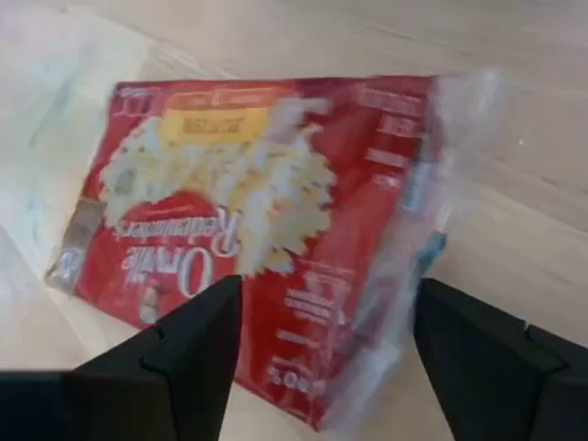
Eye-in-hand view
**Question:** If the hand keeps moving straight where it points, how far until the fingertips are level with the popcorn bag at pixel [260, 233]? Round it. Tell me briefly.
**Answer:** The approach-axis offset between the TCP and the popcorn bag at pixel [260, 233] is 0.02 meters.

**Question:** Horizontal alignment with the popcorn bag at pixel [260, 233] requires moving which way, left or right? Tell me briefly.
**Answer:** Compared with the jaws, the popcorn bag at pixel [260, 233] is off to the left.

